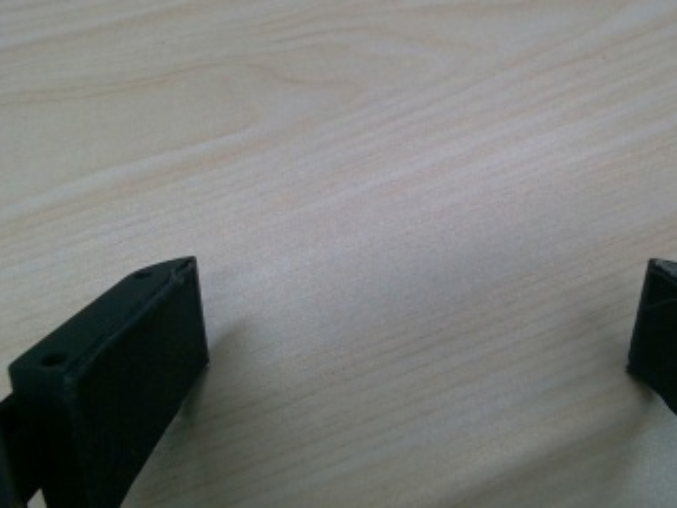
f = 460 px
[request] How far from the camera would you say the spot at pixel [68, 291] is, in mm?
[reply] 116 millimetres.
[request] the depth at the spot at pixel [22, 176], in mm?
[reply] 133 millimetres.
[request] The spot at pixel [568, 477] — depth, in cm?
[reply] 8.8 centimetres.
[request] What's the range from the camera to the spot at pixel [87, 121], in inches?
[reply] 5.5 inches.
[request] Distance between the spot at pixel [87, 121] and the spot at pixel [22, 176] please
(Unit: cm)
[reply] 2.3 centimetres.
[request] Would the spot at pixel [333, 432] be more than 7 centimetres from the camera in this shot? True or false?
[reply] True.
